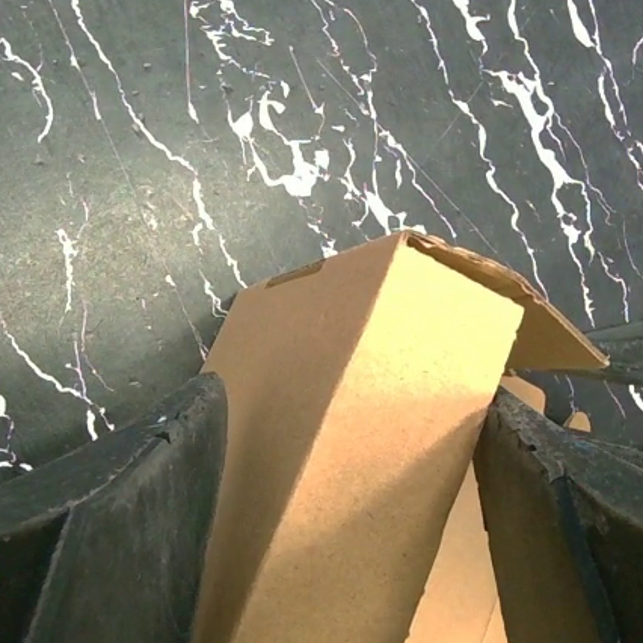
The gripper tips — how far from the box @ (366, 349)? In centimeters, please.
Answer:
3.0 cm
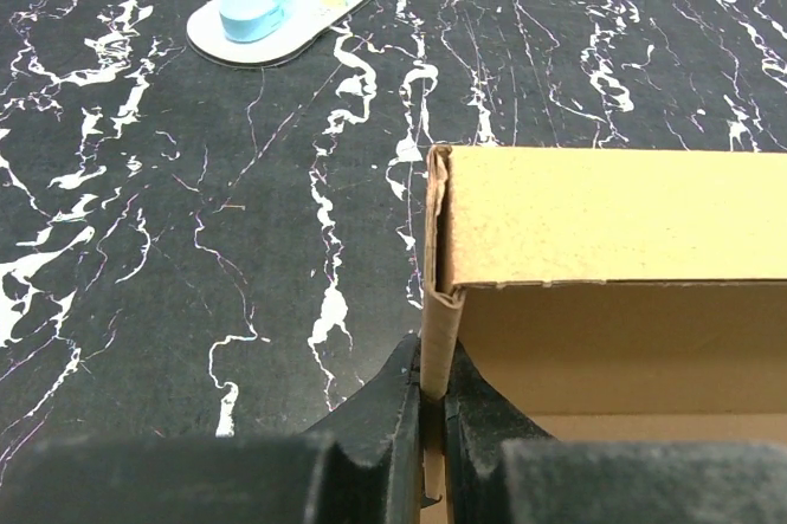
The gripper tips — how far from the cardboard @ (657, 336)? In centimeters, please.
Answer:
6.5 cm
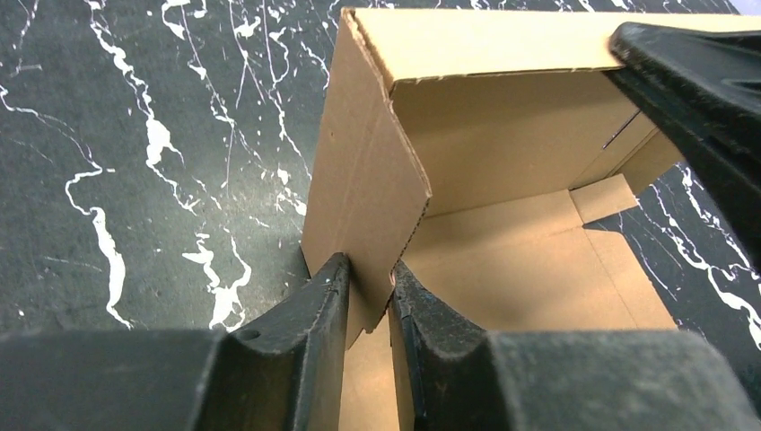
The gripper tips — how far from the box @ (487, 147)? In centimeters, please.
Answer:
9.1 cm
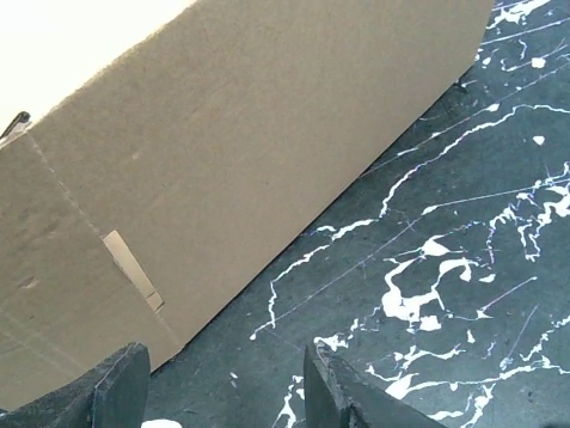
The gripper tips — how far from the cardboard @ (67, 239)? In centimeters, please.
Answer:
5.2 cm
